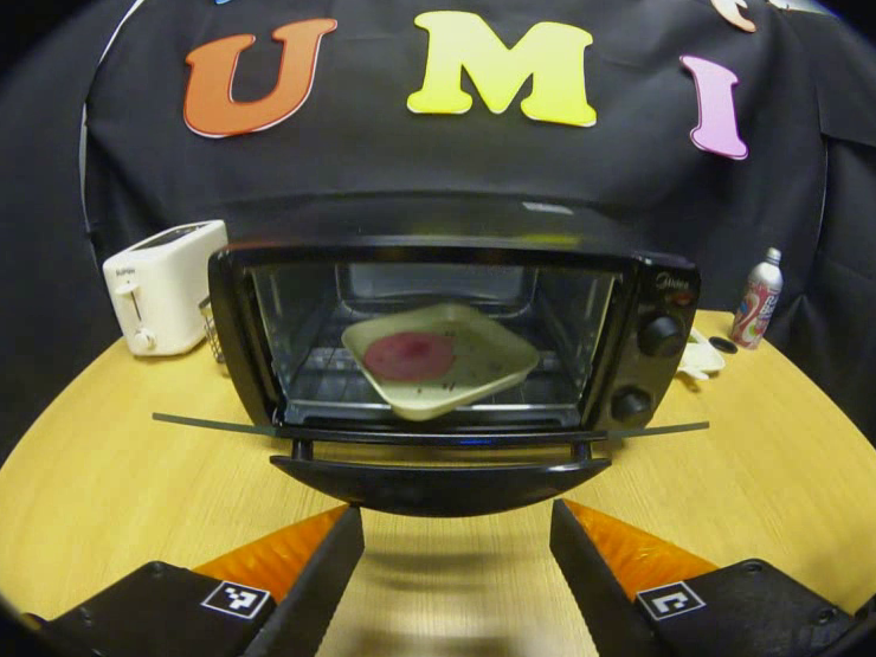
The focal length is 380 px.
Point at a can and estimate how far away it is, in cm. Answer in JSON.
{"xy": [761, 290], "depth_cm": 41.6}
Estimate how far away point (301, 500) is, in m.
0.243
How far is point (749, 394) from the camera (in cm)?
36.8
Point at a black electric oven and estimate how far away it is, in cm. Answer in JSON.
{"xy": [494, 261], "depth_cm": 20.0}
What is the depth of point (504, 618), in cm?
17.3
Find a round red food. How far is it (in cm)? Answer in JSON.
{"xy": [408, 355], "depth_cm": 30.3}
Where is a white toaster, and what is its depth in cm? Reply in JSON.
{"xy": [156, 270], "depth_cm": 30.6}
